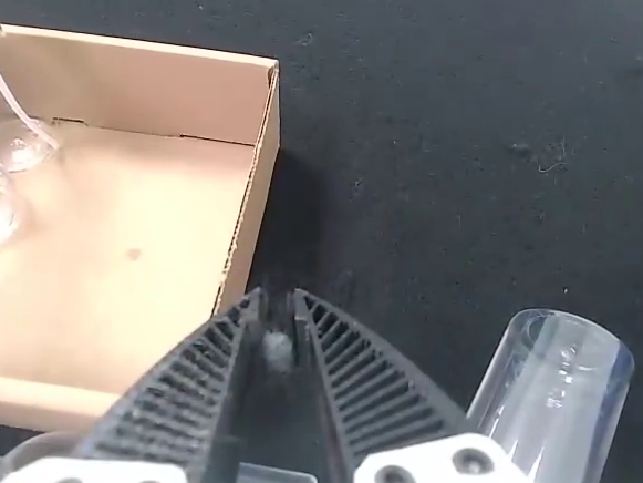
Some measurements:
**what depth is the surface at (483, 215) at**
9.4 in

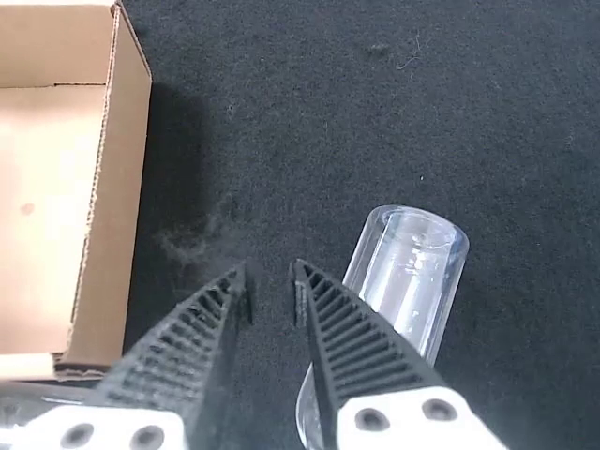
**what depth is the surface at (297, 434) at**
6.7 in

